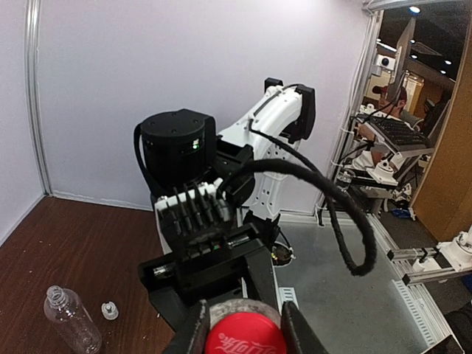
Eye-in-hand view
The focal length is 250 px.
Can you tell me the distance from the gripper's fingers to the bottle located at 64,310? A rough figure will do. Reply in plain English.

It's 35 cm.

